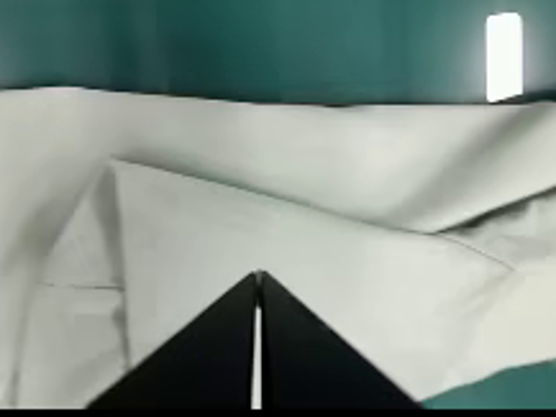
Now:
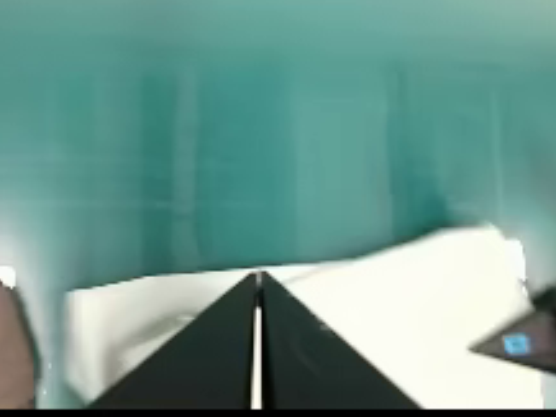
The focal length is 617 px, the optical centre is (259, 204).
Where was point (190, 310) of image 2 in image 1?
[61, 167]
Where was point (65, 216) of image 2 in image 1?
out of view
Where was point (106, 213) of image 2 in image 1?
out of view
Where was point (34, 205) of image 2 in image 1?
out of view
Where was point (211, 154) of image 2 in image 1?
out of view
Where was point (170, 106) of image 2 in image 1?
out of view
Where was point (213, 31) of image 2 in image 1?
out of view
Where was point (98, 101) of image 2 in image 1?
out of view
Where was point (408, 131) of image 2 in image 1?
out of view
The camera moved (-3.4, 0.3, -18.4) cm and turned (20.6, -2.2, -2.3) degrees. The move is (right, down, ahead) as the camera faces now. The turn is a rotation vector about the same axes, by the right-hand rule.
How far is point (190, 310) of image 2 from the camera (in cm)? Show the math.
Same point in image 1: (61, 167)
Lens distortion: small
With the camera's turn undone = (61, 167) rotated by (-20.6, 2.2, 2.3) degrees = (76, 386)
Disparity in x = 76 - 190 = -114 px
Pixels from centre = 76 - 259 = -183 px
Depth = (focal length * move right - pixels from centre * move ahead) / disparity = (617 * (-3.4) - (-183) * (-18.4)) / (-114) = (-2097.8 - 3367.2) / (-114) = -5465 / (-114) = 47.9 cm
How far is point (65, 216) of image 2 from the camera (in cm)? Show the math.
Same point in image 1: out of view, so can't triangulate
Depth by eye ≈ 47.4 cm
